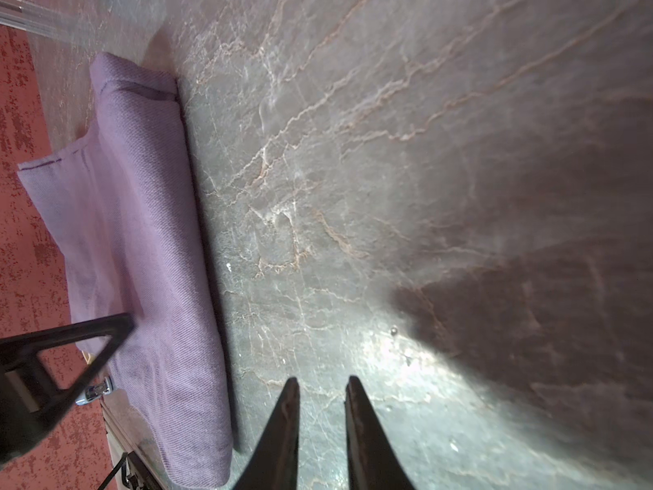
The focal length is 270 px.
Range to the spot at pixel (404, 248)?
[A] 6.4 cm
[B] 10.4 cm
B
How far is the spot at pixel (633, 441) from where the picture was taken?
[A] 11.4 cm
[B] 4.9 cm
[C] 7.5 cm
C
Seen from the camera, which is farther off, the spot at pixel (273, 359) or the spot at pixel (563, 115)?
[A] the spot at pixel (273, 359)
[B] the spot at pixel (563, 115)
A
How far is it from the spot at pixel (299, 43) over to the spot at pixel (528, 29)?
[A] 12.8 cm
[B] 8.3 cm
B
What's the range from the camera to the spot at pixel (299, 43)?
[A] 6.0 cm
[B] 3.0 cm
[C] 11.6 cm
C
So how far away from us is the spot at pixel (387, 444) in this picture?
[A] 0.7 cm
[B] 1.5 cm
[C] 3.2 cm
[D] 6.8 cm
D
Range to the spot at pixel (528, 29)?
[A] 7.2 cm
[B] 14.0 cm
A
